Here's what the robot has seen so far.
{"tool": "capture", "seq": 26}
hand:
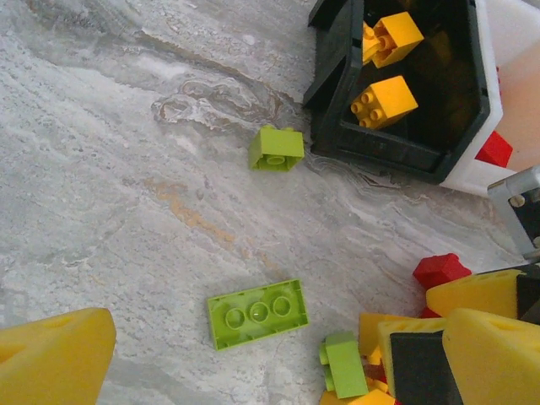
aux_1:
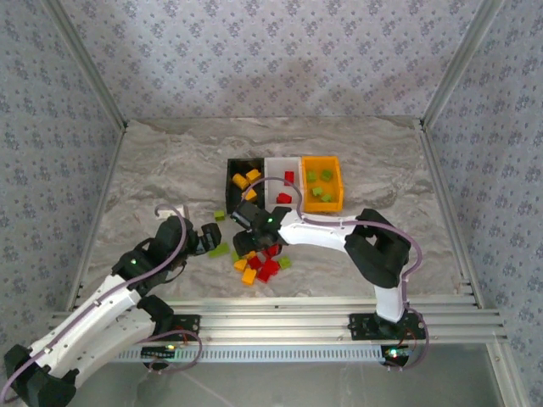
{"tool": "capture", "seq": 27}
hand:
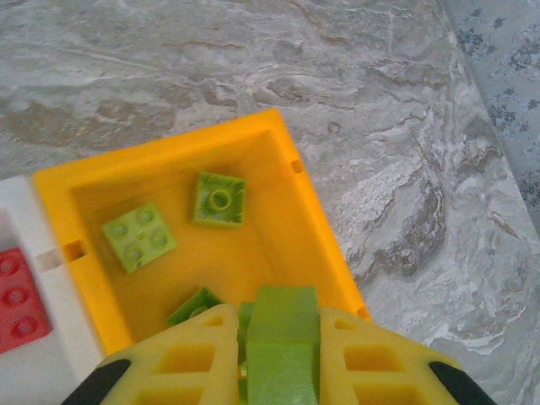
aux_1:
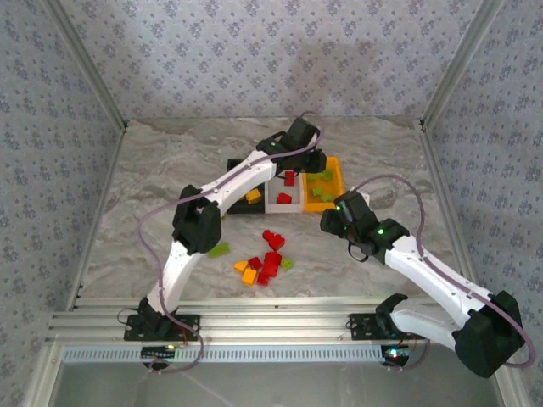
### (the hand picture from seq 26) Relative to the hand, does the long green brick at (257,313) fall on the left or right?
left

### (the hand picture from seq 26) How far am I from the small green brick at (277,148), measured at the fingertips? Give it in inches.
approx. 6.0 inches

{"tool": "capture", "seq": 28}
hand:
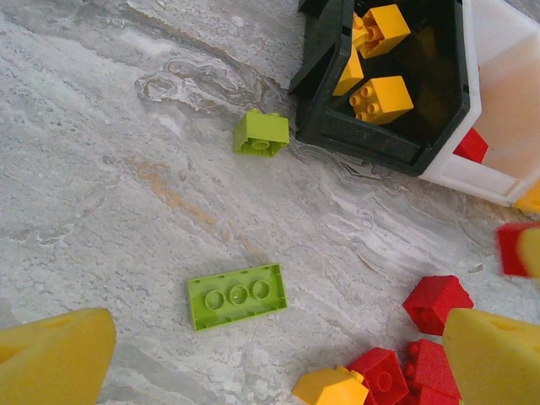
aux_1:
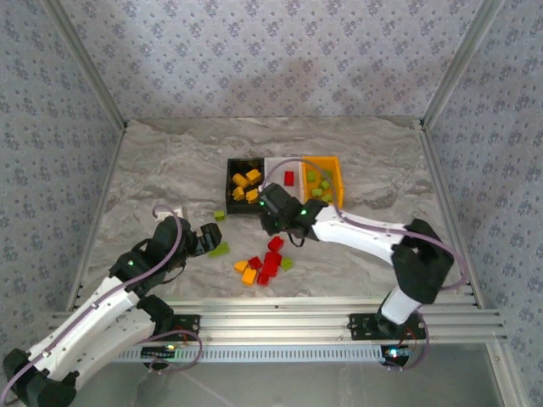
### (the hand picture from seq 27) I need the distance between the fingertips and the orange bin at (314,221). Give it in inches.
approx. 3.6 inches

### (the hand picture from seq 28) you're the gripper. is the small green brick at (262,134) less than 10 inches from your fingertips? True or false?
true

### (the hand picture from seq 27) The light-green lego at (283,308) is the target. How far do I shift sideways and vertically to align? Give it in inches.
0.0 inches to the right; 0.4 inches up

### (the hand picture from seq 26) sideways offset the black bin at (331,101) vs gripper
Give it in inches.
1.5 inches to the right

